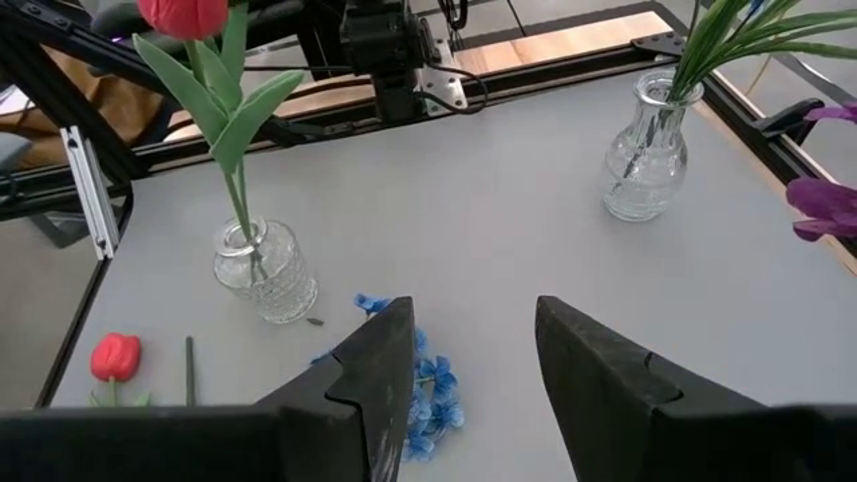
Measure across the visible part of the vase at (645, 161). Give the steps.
Actual size ≈ 13.7 cm
Opposite edges: (633, 220), (665, 69)
Size in the image = √((665 - 633)² + (220 - 69)²) = 154 px
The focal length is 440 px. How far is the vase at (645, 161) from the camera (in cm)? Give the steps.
Depth = focal length × actual size / size in the image = 440 × 13.7 / 154 = 39.1 cm
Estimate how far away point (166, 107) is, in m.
1.211
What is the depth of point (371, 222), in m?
0.471
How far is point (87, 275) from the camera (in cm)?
49.7
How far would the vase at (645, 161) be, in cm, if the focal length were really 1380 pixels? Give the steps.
Depth = focal length × actual size / size in the image = 1380 × 13.7 / 154 = 122.8 cm
